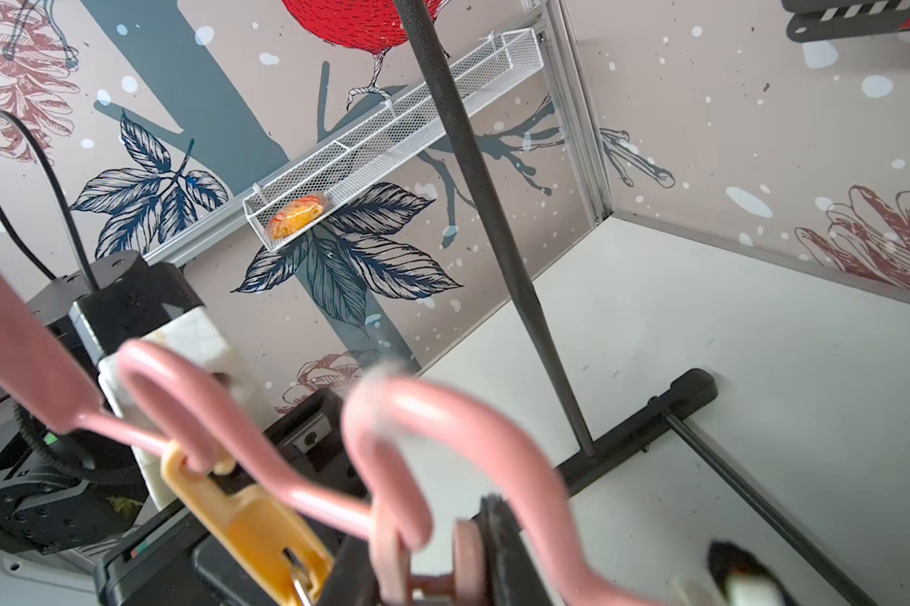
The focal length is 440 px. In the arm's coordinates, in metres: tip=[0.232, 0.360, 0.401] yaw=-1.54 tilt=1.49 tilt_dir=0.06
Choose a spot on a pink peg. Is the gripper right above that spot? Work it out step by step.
Pink peg: at (468, 587)
Going straight down, the gripper lands at: (431, 513)
Offset right in the picture ≈ 0.009 m
Offset up in the picture ≈ -0.016 m
Picture right, in the arm's axes = (cos(yaw), sin(yaw)) = (cos(-1.54), sin(-1.54)) = (0.031, -1.000)
Picture up, in the arm's axes = (-sin(yaw), cos(yaw)) = (1.000, 0.031)
Move = offset right × picture right + offset up × picture up = 0.009 × (0.031, -1.000) + (-0.016) × (1.000, 0.031) = (-0.016, -0.009) m
Target = tip + move = (0.232, 0.360) + (-0.016, -0.009) = (0.216, 0.351) m
Distance to move = √((-0.016)² + (-0.009)²) = 0.018 m
Lined up (within 0.02 m)? 0.018 < 0.02, so yes
